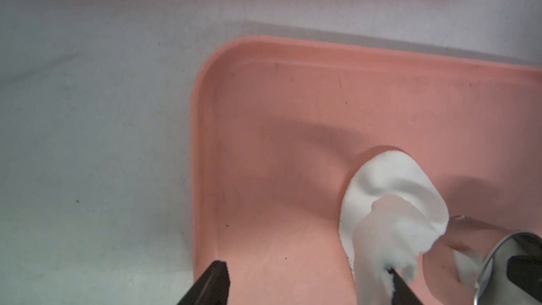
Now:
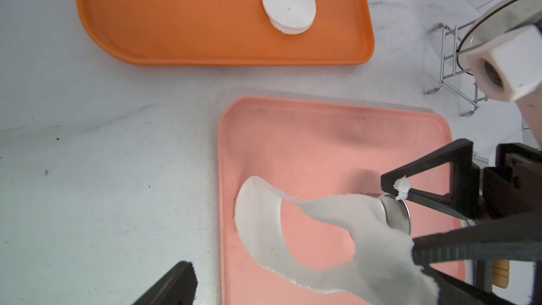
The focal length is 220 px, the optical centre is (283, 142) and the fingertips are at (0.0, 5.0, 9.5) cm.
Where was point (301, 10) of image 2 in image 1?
out of view
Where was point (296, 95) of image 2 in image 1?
[350, 38]
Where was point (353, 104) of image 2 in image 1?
[455, 57]
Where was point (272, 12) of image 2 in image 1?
out of view
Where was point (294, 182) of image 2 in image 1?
[337, 198]
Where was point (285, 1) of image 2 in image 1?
out of view
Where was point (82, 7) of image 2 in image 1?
out of view
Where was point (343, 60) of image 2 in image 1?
out of view
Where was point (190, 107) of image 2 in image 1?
[146, 57]
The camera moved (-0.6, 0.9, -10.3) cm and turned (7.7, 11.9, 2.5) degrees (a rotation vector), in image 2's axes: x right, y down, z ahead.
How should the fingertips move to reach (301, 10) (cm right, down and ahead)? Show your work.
In image 1: out of view, so can't triangulate
Depth ≈ 24.4 cm
Right of the camera ≈ 2.0 cm
Down from the camera ≈ -13.7 cm
Offset = (right, down, depth) − fingertips = (2.0, -13.7, 24.4) − (0.0, 5.0, 9.5) = (2.0, -18.7, 14.9) cm
Between the fingers? no
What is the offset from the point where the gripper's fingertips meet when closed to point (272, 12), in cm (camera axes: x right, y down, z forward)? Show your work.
In image 1: out of view, so can't triangulate
Depth ≈ 23.0 cm
Right of the camera ≈ -1.1 cm
Down from the camera ≈ -12.8 cm
Offset = (right, down, depth) − fingertips = (-1.1, -12.8, 23.0) − (0.0, 5.0, 9.5) = (-1.1, -17.8, 13.5) cm
Between the fingers? no
